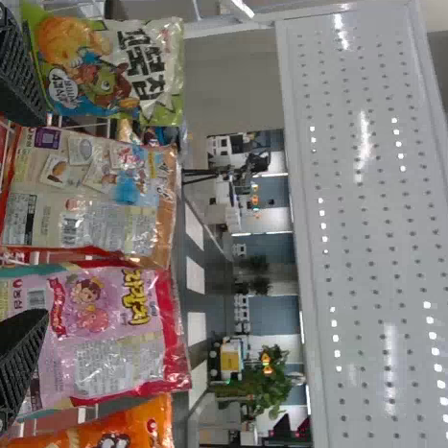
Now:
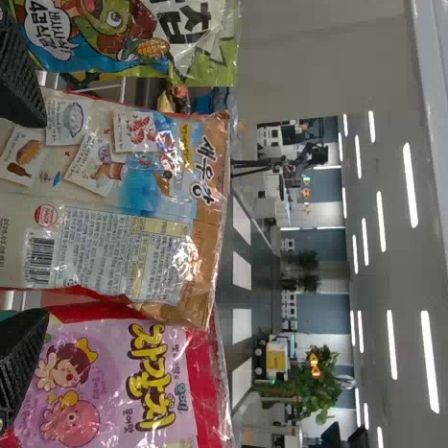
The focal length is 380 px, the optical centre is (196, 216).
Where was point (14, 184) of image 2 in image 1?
[52, 187]
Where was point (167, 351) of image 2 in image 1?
[144, 283]
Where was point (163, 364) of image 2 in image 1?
[142, 290]
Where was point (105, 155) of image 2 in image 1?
[106, 170]
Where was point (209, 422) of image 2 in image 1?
[169, 323]
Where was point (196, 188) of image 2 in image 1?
[158, 189]
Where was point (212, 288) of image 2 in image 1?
[169, 246]
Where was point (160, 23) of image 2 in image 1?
[134, 88]
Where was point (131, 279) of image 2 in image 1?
[124, 239]
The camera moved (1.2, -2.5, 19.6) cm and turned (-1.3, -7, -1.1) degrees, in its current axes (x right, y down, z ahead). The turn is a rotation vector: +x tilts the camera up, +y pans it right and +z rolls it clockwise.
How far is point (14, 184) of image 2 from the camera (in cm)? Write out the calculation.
Match in image 1: (52, 187)
Lens distortion: small
Corrected for the turn = (52, 187) rotated by (1.3, 7, 1.1) degrees = (103, 177)
Parallax in x = 103 - 14 = 89 px
Pixels from centre = 103 - 196 = -93 px
Depth = (focal length * move right - pixels from centre * move ahead) / parallax = (380 * 1.2 - (-93) * 19.6) / 89 = (456 - (-1822.8)) / 89 = 2278.8 / 89 = 25.6 cm
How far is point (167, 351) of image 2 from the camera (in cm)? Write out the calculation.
Match in image 1: (144, 283)
Lens distortion: small
Corrected for the turn = (144, 283) rotated by (1.3, 7, 1.1) degrees = (190, 273)
Parallax in y = 273 - 351 = -78 px
Pixels from centre = 273 - 216 = 57 px
Depth = (focal length * move down - pixels from centre * move ahead) / parallax = (380 * (-2.5) - 57 * 19.6) / (-78) = (-950 - 1117.2) / (-78) = -2067.2 / (-78) = 26.5 cm
